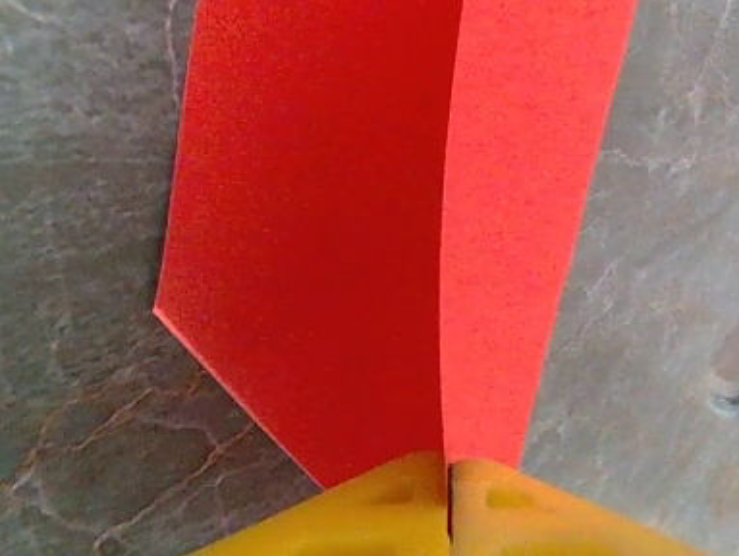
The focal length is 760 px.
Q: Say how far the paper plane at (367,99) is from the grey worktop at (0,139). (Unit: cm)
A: Roughly 4.2 cm.
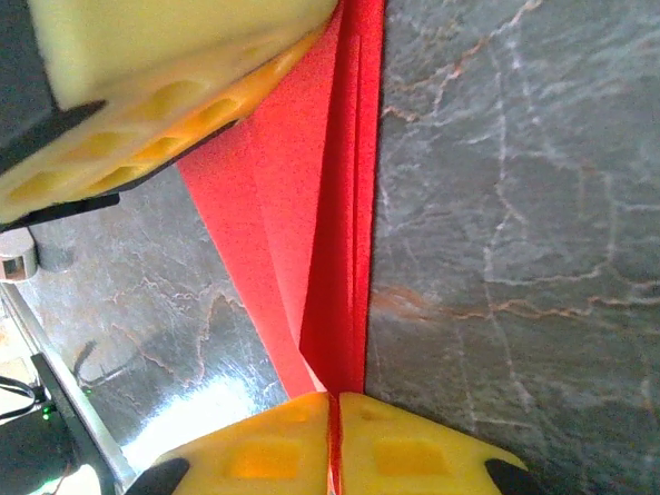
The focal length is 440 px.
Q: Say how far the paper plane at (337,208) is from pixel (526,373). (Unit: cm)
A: Roughly 4.0 cm.
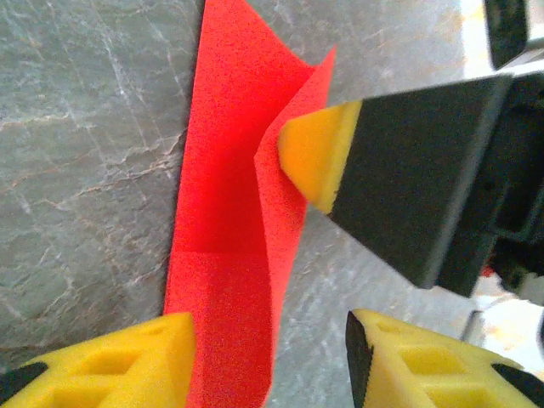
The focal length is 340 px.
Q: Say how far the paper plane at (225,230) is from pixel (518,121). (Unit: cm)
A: Roughly 9.7 cm.
